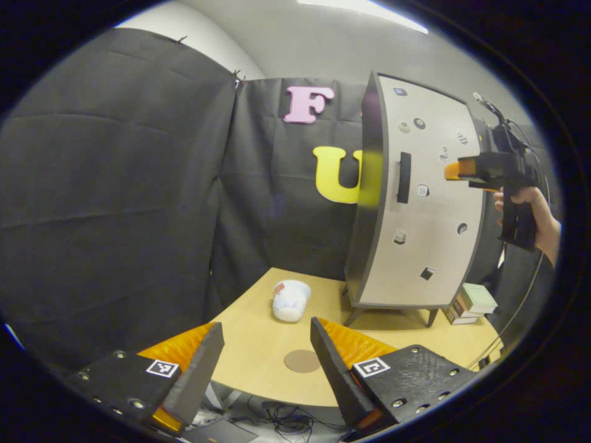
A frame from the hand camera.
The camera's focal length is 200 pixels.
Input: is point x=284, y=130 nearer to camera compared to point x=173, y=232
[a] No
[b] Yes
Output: a
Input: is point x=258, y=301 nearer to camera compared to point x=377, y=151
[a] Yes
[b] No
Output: b
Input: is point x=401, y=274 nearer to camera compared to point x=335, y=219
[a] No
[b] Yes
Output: b
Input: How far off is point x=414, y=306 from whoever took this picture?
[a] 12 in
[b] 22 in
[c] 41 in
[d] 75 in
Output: b
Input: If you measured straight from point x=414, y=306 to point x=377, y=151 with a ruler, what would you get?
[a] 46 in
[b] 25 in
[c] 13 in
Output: b
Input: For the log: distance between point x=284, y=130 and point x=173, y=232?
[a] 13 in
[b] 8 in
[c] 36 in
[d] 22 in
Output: c
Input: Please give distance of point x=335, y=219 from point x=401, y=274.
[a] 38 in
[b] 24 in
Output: b
